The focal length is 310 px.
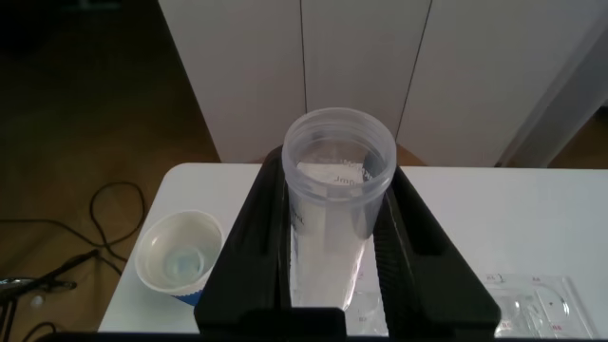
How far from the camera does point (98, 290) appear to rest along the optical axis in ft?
3.665

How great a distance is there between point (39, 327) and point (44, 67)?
6.019 feet

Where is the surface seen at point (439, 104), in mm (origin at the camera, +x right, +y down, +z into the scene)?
(505, -235, 1093)

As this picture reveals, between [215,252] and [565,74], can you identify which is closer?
[215,252]

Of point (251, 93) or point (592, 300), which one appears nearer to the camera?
point (592, 300)

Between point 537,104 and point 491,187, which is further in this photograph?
point 537,104

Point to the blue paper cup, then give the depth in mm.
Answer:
(179, 258), 265 mm

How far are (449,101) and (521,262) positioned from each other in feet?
2.807

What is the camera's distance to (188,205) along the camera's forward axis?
404mm

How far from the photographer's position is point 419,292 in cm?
6.9

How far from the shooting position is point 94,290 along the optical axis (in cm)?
111.9

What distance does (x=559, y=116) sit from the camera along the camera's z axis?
105.3 centimetres

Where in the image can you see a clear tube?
(334, 194)

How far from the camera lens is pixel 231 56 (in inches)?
39.52

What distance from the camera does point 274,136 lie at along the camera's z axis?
132.4 cm

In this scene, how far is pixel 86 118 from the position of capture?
1.743 meters

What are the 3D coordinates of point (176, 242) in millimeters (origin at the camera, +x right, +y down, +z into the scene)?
(-109, 65, 274)

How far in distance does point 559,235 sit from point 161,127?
1.692m

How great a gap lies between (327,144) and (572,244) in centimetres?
37.8
